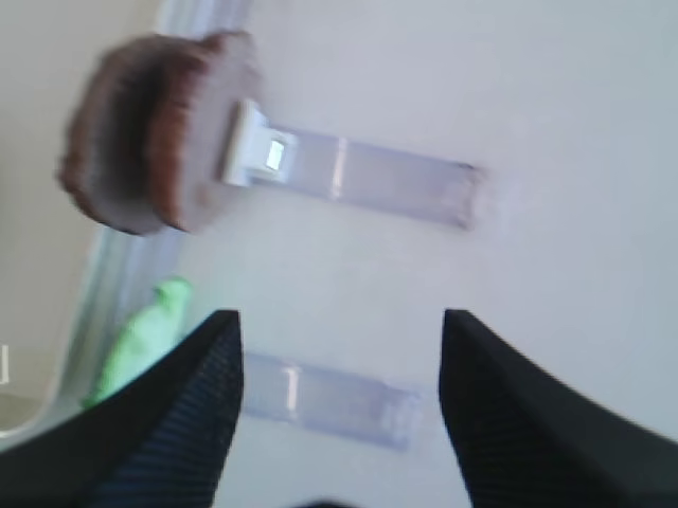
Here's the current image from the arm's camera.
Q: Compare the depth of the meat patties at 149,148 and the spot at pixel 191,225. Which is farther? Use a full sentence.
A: Looking at the meat patties at 149,148 and the spot at pixel 191,225, the one further back is the spot at pixel 191,225.
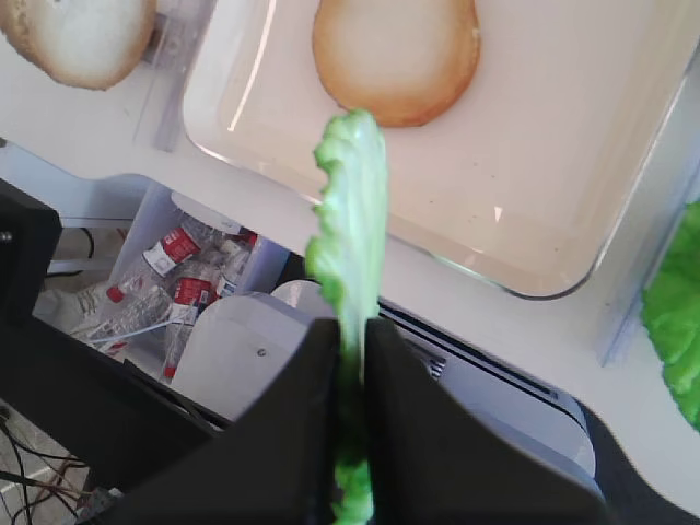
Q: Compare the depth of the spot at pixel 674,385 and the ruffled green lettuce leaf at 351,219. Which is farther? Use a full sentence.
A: Looking at the spot at pixel 674,385 and the ruffled green lettuce leaf at 351,219, the one further back is the spot at pixel 674,385.
